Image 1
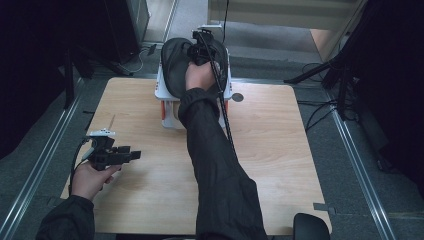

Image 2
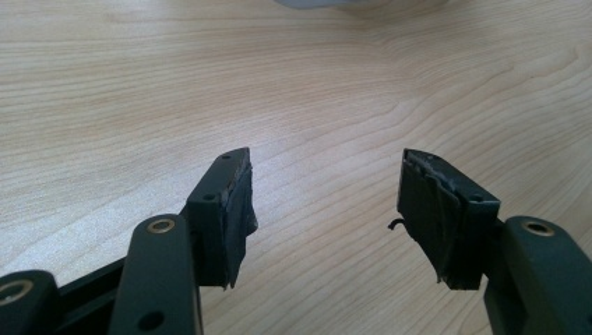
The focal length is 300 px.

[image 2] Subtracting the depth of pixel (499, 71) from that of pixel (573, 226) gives -0.05 meters.
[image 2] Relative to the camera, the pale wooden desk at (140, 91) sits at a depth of 0.15 meters.
